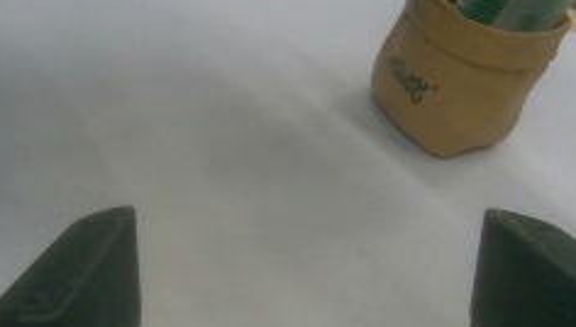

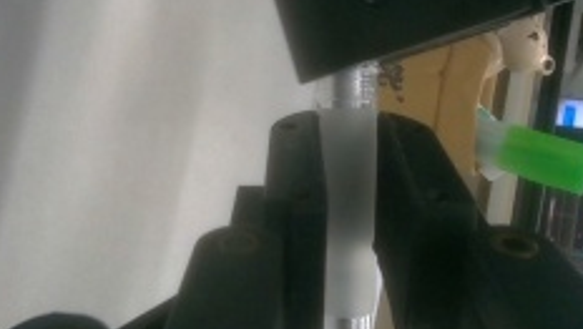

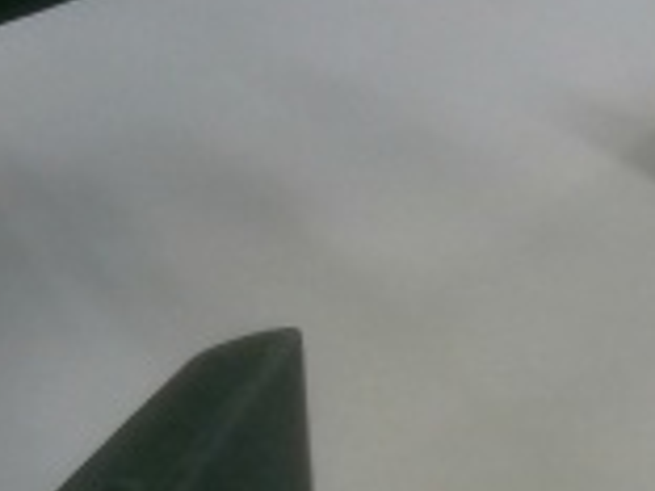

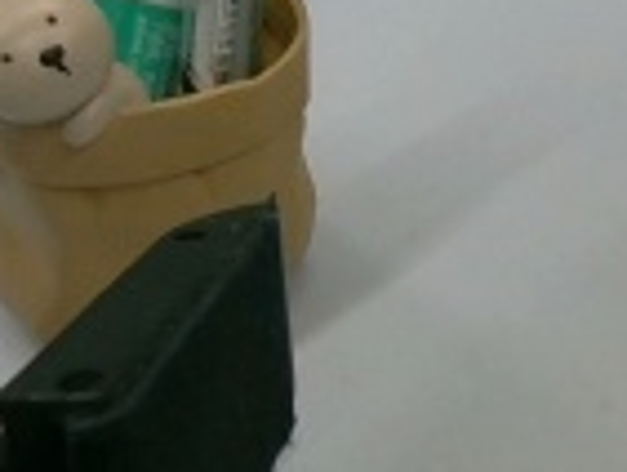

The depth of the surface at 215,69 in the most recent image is 228mm.
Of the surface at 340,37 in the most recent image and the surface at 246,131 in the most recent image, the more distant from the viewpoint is the surface at 340,37 in the most recent image.
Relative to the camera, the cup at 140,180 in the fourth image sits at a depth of 222mm.
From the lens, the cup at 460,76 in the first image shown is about 264mm away.
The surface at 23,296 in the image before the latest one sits 331mm from the camera.
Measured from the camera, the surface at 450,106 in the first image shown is 274mm away.
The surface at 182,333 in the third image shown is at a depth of 295mm.
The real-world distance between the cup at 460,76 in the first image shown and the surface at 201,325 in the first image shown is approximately 169mm.
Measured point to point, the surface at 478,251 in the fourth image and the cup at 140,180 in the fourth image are 108mm apart.
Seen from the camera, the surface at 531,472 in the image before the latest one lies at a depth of 218mm.
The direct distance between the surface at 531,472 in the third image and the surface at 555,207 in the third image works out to 111mm.
